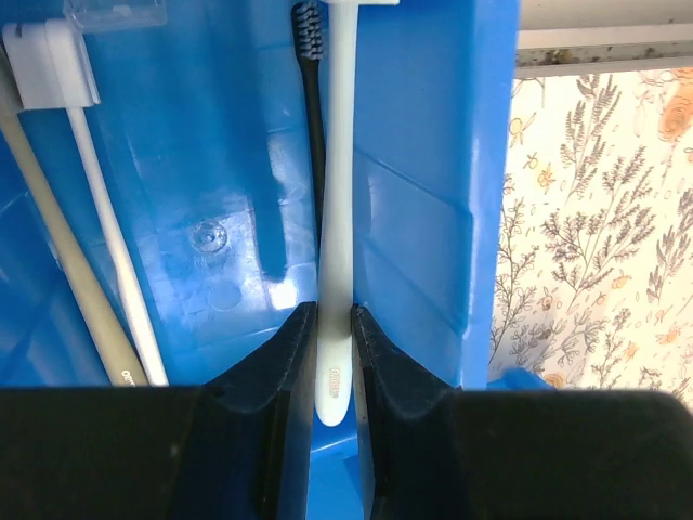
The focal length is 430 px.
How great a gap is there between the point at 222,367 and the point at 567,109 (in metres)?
0.239

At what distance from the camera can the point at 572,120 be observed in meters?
0.240

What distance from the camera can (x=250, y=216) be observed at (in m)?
0.200

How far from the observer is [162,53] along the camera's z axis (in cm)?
16.1

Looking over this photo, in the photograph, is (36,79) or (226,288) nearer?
(36,79)

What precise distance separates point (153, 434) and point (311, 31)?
16.6 cm

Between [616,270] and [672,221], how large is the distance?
0.176 feet

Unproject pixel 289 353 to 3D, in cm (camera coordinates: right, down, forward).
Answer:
(-1.1, 2.0, 9.7)

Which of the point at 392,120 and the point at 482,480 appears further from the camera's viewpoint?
the point at 392,120

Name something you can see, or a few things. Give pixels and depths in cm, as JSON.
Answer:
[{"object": "dark toothbrush", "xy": [313, 108], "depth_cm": 18.3}, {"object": "white toothbrush", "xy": [336, 217], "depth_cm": 13.0}, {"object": "blue bin", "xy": [432, 217], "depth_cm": 12.5}, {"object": "beige toothbrush", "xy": [70, 254], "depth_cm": 17.5}]

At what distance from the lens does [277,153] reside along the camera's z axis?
192 millimetres

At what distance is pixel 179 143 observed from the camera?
0.177 metres

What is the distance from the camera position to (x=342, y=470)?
24.4 centimetres

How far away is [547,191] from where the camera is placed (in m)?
0.257

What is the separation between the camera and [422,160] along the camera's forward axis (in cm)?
12.2

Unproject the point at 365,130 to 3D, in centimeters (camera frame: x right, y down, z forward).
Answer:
(1.0, -4.8, 15.4)

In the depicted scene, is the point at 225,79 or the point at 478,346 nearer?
the point at 478,346

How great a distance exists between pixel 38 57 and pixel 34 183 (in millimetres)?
45
